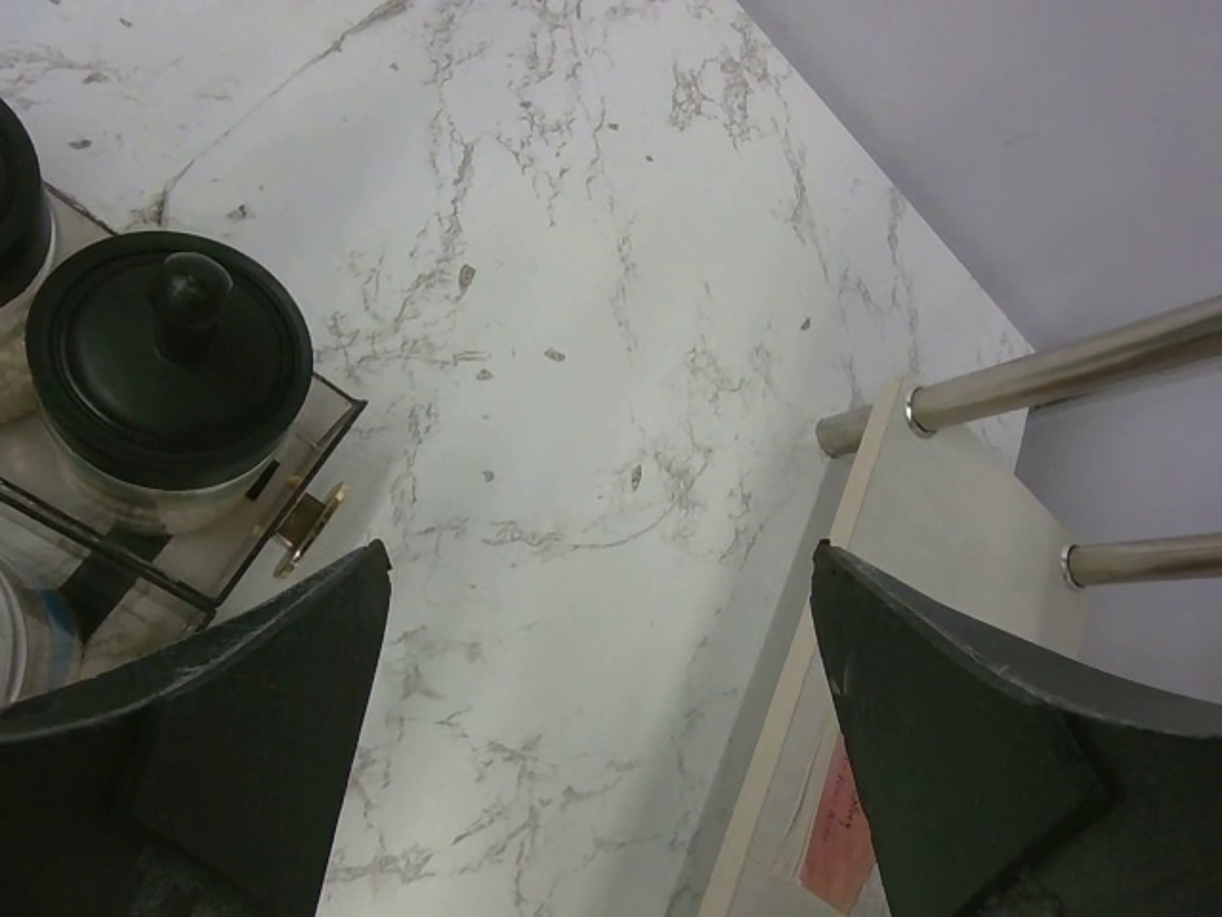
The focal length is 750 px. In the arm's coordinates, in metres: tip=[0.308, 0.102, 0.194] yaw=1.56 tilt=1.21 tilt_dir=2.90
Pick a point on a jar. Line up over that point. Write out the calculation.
Jar: at (172, 358)
Spot straight below the gripper: (365, 622)
Error right in the image ≈ -0.080 m
Error up in the image ≈ 0.050 m
Image right, in the arm's axes = (cos(yaw), sin(yaw)) = (cos(1.56), sin(1.56)) = (0.011, 1.000)
Image up, in the arm's axes = (-sin(yaw), cos(yaw)) = (-1.000, 0.011)
Move = error right × image right + error up × image up = -0.080 × (0.011, 1.000) + 0.050 × (-1.000, 0.011) = (-0.051, -0.079) m
New position = tip + move = (0.308, 0.102) + (-0.051, -0.079) = (0.257, 0.023) m
Distance to move = √((-0.051)² + (-0.079)²) = 0.094 m
Already lined up (within 0.02 m)? 0.094 ≥ 0.02, so no
